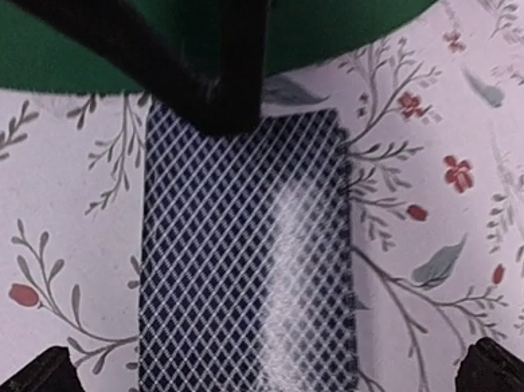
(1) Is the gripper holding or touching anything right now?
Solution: Nothing is clearly held between the dark tips at the bottom corners, and it's hard to tell whether they are touching the cloth.
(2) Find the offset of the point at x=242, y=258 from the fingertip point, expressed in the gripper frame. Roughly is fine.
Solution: 1 centimeter to the left, 1 centimeter up and 3 centimeters forward.
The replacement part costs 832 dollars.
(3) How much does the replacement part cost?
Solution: The replacement part costs 832 dollars.
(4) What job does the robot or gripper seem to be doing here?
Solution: It seems to be working close to a dark patterned rectangular object on a floral cloth, though the exact task isn't clear.
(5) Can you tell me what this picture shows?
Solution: A dark blue rectangular object with a pale crisscross pattern and a shiny glare lies on a white cloth printed with leafy branches and red flowers, with blurry dark and green shapes above it.
